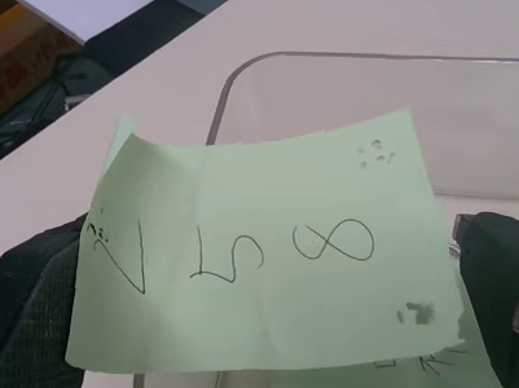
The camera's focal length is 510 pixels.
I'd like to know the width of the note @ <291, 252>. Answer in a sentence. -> A grasp on the note @ <291, 252> requires a jaw opening of about 62 mm.
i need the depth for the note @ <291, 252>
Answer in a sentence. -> The note @ <291, 252> has a depth from the camera of 95 mm.
